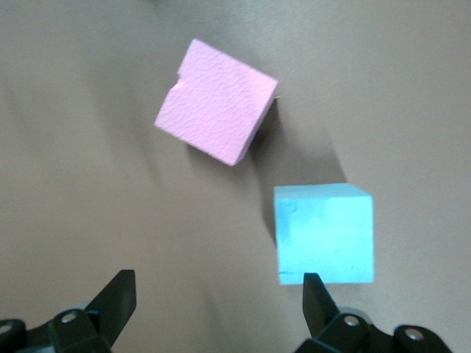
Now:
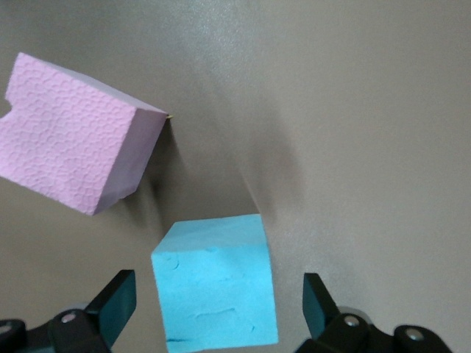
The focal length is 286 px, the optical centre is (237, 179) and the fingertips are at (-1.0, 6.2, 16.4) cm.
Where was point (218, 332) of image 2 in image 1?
[323, 268]
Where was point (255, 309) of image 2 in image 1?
[356, 251]
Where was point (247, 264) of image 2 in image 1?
[353, 212]
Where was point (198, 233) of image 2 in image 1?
[304, 191]
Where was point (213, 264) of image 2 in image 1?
[325, 211]
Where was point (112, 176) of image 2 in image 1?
[249, 136]
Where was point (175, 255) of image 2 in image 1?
[294, 201]
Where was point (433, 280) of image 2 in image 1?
out of view
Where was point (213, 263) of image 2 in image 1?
[325, 210]
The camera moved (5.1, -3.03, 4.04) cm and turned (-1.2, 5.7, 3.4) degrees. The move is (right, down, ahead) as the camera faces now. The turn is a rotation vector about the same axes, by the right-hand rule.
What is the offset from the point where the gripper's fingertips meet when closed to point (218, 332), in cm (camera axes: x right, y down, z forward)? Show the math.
Same point in image 1: (323, 268)
Lens distortion: small
Corrected for the turn = (323, 268) rotated by (1.2, -5.7, -3.4) degrees = (297, 255)
Parallax in x = 297 - 218 = 79 px
Pixels from centre = 297 - 237 = 60 px
Depth = (focal length · move right - pixels from centre · move ahead) / parallax = (286 · 5.1 - 60 · 4.04) / 79 = (1458.6 - 242.4) / 79 = 1216.2 / 79 = 15.4 cm
Right of the camera = (x - centre x) · depth / focal length = (218 - 237) · 15.4 / 286 = -1.0 cm
Down from the camera = (y - centre y) · depth / focal length = (332 - 179) · 15.4 / 286 = 8.2 cm
Offset = (right, down, depth) - fingertips = (-1.0, 8.2, 15.4) - (-1.0, 6.2, 16.4) = (0.0, 2.0, -1.0) cm
Between the fingers? no
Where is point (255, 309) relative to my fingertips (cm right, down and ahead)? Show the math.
Same point in image 1: (356, 251)
Lens distortion: small
Corrected for the turn = (356, 251) rotated by (1.2, -5.7, -3.4) degrees = (327, 236)
Parallax in y = 236 - 309 = -73 px
Pixels from centre = 236 - 179 = 57 px
Depth = (focal length · move down - pixels from centre · move ahead) / parallax = (286 · (-3.03) - 57 · 4.04) / (-73) = (-866.58 - 230.28) / (-73) = -1096.86 / (-73) = 15.0 cm
Right of the camera = (x - centre x) · depth / focal length = (255 - 237) · 15.0 / 286 = 0.9 cm
Down from the camera = (y - centre y) · depth / focal length = (309 - 179) · 15.0 / 286 = 6.8 cm
Offset = (right, down, depth) - fingertips = (0.9, 6.8, 15.0) - (-1.0, 6.2, 16.4) = (1.9, 0.6, -1.4) cm
Between the fingers? yes
